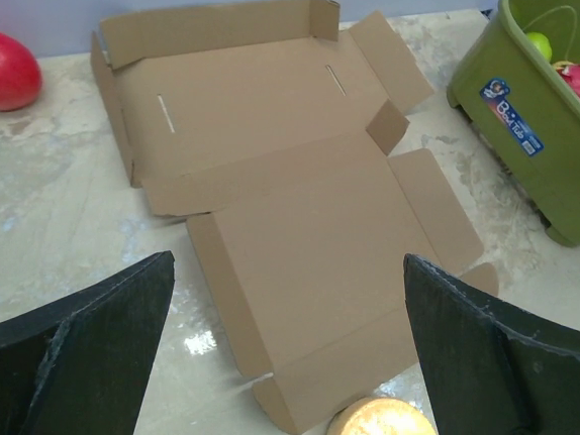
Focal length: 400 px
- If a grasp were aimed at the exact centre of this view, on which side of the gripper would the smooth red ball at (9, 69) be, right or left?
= left
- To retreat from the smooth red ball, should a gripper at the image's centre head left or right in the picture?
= right
